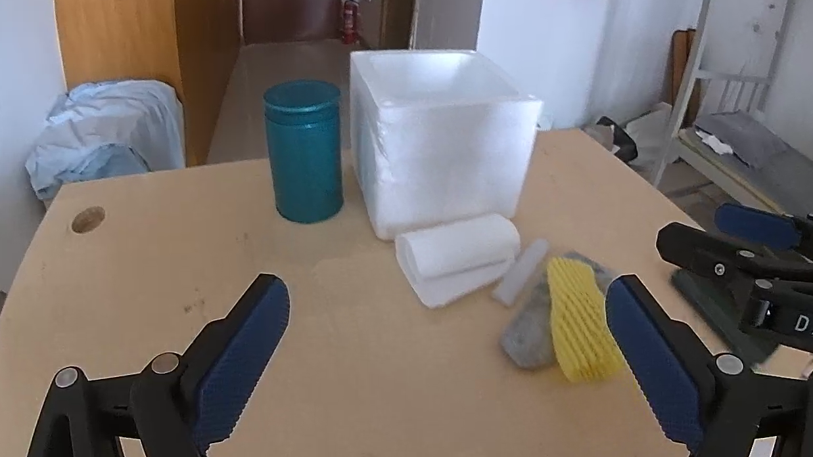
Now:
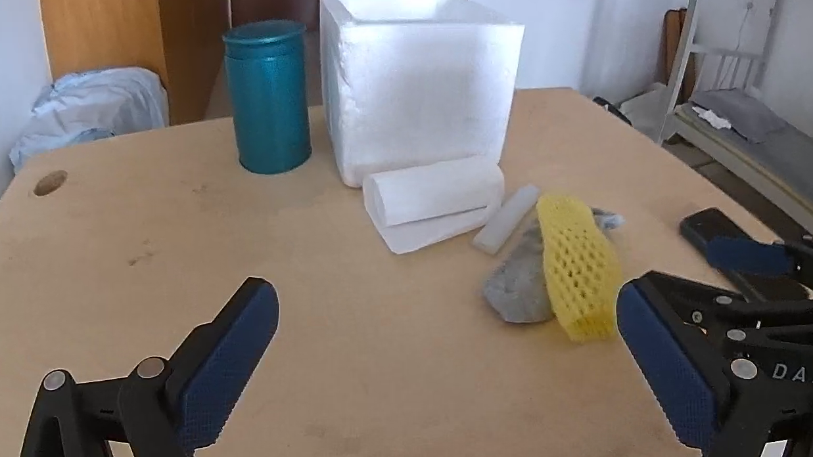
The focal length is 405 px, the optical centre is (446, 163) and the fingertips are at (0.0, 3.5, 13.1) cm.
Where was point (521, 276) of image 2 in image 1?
[532, 327]
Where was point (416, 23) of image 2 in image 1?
[445, 99]
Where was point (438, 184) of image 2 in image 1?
[462, 242]
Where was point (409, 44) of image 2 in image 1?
[440, 121]
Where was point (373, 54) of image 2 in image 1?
[408, 130]
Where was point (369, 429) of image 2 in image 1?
[405, 455]
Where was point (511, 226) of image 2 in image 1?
[524, 279]
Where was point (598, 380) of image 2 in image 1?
[594, 415]
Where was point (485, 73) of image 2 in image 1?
[505, 143]
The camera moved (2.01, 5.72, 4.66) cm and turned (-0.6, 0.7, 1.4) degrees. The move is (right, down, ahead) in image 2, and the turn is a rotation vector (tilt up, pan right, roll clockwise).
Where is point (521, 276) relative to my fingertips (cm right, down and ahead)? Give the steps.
In image 1: (532, 327)
Lens distortion: too large to triangulate
Estimated depth ≈ 28.1 cm
Right of the camera ≈ 5.4 cm
Down from the camera ≈ 8.2 cm
From the fingertips = (right, down, depth) - fingertips = (5.4, 8.2, 28.1) - (0.0, 3.5, 13.1) = (5.4, 4.7, 15.0) cm
Is that point where the fingertips would close? no
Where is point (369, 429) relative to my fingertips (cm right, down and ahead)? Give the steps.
In image 1: (405, 455)
Lens distortion: too large to triangulate
Estimated depth ≈ 19.0 cm
Right of the camera ≈ -4.4 cm
Down from the camera ≈ 15.1 cm
From the fingertips = (right, down, depth) - fingertips = (-4.4, 15.1, 19.0) - (0.0, 3.5, 13.1) = (-4.4, 11.6, 5.9) cm
Is that point where the fingertips would close? no
